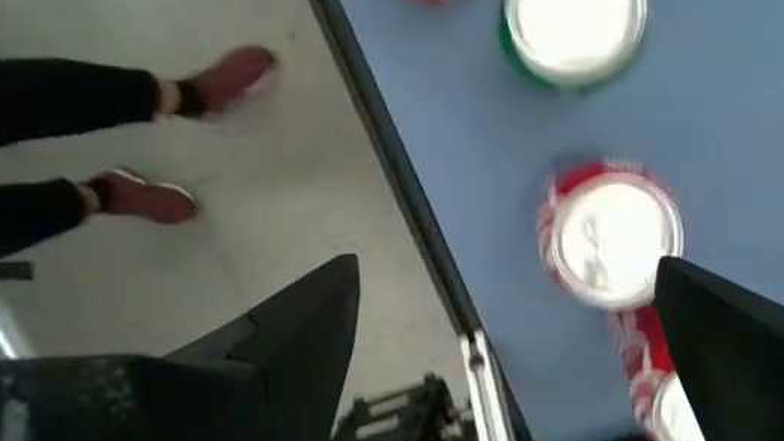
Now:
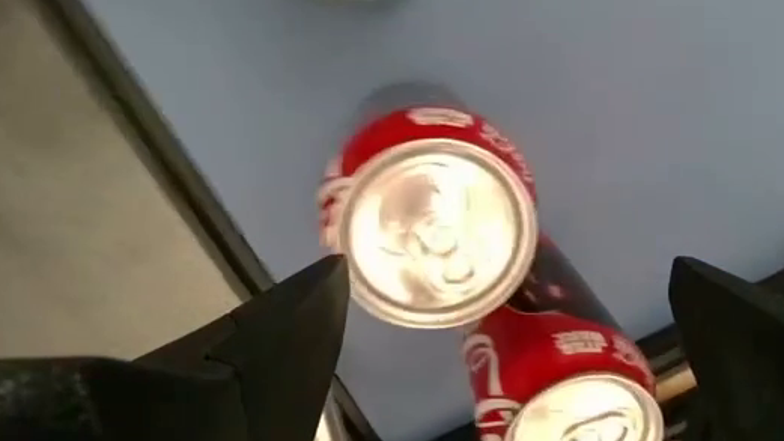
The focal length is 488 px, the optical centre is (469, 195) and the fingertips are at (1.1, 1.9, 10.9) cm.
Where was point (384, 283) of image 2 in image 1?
[576, 267]
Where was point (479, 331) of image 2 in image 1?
[636, 328]
